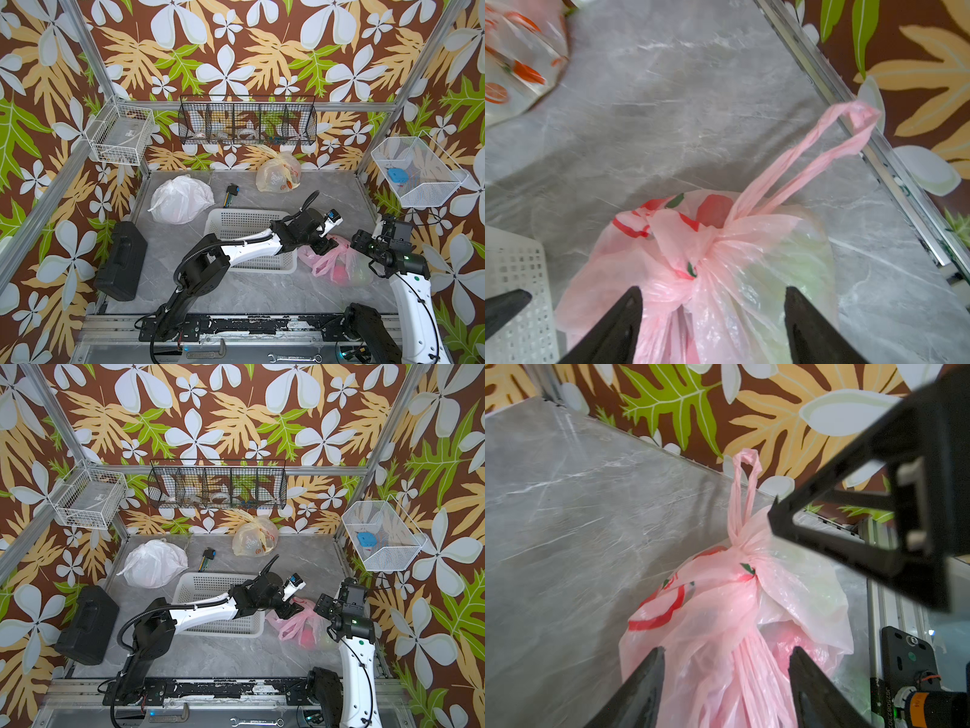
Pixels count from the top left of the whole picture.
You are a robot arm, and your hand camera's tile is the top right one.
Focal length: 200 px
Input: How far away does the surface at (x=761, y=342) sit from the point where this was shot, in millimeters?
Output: 151 mm
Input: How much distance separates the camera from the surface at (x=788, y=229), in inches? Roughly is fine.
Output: 7 in
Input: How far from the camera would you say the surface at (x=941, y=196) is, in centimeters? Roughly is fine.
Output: 27 cm
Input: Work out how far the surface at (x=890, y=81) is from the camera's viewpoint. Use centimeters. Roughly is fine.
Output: 26 cm
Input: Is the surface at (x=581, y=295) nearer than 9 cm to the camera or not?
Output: no
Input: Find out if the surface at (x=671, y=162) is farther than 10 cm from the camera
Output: yes
